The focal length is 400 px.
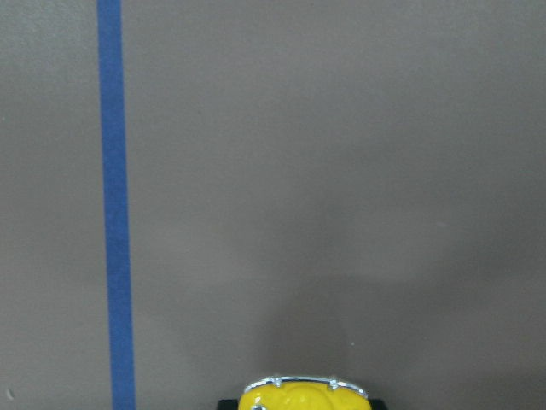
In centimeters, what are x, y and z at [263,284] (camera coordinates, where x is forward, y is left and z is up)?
(17.1, 0.4, -3.4)

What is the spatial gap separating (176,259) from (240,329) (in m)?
0.041

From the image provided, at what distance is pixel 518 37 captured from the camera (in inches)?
6.59

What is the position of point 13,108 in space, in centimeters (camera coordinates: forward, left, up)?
(17.0, 11.2, 4.2)

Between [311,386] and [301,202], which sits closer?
[311,386]

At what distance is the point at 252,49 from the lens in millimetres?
169

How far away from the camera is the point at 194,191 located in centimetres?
17.0

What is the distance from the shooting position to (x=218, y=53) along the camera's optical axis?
169 millimetres

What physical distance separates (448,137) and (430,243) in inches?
1.80

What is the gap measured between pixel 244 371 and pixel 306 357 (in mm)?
28

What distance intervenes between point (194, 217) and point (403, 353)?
0.353ft

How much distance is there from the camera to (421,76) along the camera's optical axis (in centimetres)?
16.8

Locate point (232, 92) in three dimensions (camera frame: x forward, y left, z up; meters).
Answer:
(0.169, 0.017, 0.049)

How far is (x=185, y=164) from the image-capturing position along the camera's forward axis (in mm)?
170

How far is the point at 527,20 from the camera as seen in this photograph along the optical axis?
0.549ft

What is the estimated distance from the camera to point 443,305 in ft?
0.559

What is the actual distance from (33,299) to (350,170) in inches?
5.83

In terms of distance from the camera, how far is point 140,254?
17.1 centimetres

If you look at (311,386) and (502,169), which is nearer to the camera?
(311,386)

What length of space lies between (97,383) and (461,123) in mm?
193
